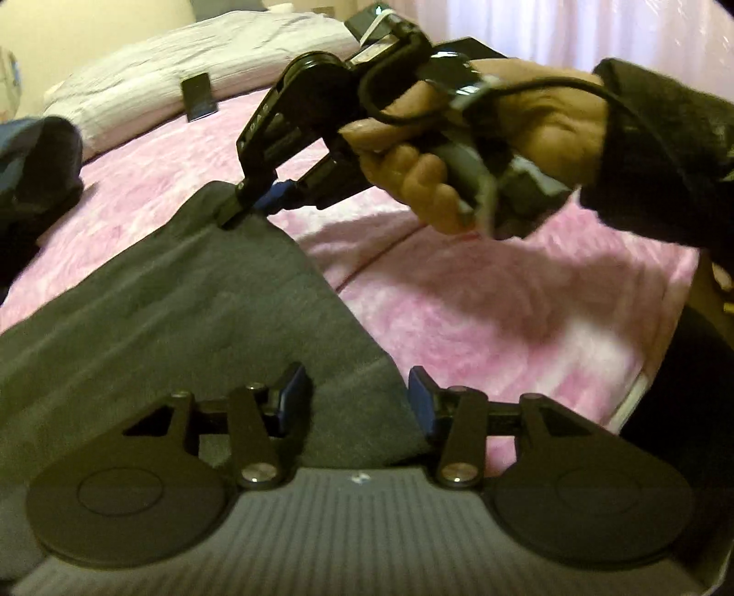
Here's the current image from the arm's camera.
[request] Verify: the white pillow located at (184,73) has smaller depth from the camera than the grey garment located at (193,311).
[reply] No.
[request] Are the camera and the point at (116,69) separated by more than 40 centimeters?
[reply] Yes.
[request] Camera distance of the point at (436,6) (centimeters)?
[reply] Approx. 128 centimeters.
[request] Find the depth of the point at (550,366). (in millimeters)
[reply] Approx. 155 millimeters.
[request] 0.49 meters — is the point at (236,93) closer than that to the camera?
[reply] No.
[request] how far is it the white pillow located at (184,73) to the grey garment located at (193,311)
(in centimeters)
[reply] Approx. 84 centimeters.
